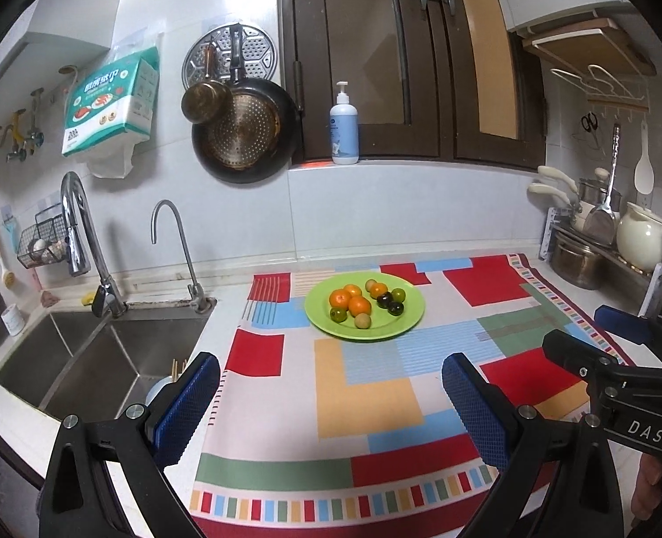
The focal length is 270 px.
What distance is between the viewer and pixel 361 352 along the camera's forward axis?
39.1 centimetres

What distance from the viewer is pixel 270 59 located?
0.422 meters

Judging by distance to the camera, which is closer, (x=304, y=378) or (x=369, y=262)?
(x=304, y=378)

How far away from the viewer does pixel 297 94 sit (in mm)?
506

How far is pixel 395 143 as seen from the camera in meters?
0.583

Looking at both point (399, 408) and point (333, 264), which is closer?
point (399, 408)

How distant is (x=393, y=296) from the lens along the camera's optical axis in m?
0.486

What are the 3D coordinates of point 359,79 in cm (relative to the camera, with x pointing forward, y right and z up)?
(52.5, 6.7, 45.0)

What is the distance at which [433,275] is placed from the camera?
1.958 feet

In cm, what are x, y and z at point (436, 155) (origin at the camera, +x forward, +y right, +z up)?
(59.7, 26.2, 28.4)

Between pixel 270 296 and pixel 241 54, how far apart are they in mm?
520

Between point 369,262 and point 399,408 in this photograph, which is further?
point 369,262

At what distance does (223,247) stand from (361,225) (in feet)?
1.057

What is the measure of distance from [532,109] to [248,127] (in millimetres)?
782

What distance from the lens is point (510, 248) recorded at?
629mm

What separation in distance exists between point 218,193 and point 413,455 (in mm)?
586

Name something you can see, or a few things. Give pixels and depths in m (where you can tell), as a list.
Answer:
- cream kettle (640, 238)
- green plate (405, 327): 0.412 m
- colourful patterned cloth (369, 402): 0.308 m
- soap bottle (344, 126): 0.504 m
- steel double sink (97, 366)

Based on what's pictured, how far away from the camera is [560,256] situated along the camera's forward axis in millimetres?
534
